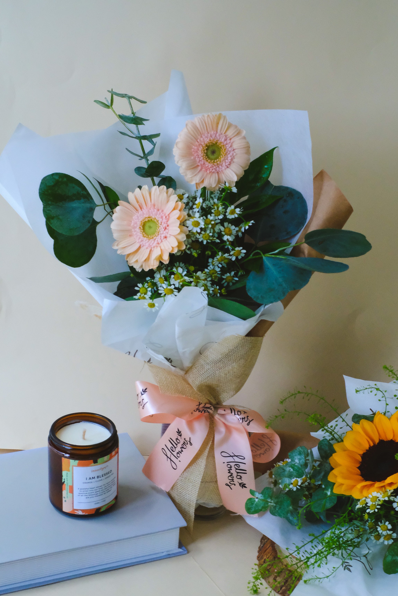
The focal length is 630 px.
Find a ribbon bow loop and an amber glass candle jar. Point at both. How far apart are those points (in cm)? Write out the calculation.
Ribbon bow loop: pixel (194, 436), depth ~ 68.1 cm
Amber glass candle jar: pixel (83, 464), depth ~ 63.0 cm
Offset across the image ~ 11.2 cm
Depth offset = 68.1 - 63.0 = 5.1 cm
Total distance = sqrt(offset across the image**2 + depth offset**2) = sqrt(11.2**2 + 5.1**2) = 12.3 cm
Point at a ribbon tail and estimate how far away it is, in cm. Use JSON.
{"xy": [233, 465], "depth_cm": 67.9}
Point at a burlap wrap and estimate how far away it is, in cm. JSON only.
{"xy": [211, 390], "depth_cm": 68.4}
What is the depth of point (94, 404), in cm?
88.0
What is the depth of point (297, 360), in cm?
84.5
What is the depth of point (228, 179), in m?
0.610
